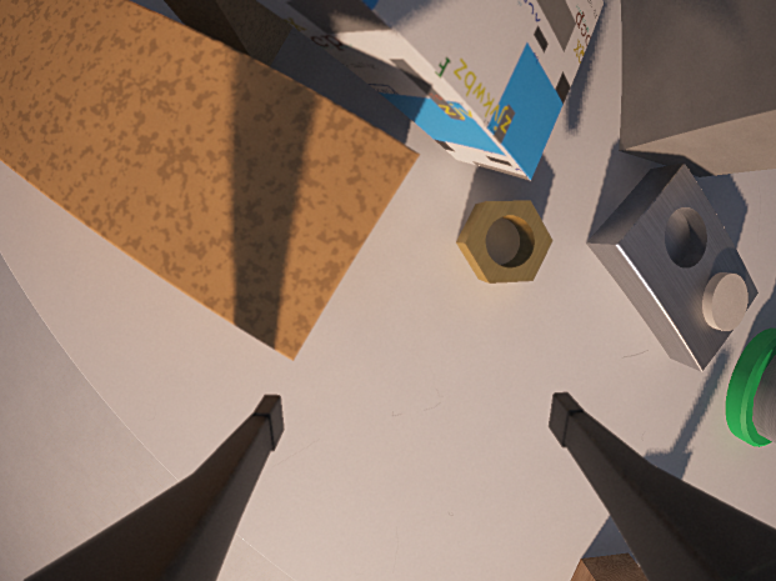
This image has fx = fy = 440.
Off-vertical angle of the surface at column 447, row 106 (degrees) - 0°
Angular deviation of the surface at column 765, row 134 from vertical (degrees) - 0°
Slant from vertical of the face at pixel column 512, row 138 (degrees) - 45°
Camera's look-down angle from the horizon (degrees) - 82°
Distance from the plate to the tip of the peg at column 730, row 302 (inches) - 0.3 inches
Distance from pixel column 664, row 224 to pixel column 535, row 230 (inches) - 2.8 inches
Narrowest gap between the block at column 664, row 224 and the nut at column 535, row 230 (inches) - 1.2 inches
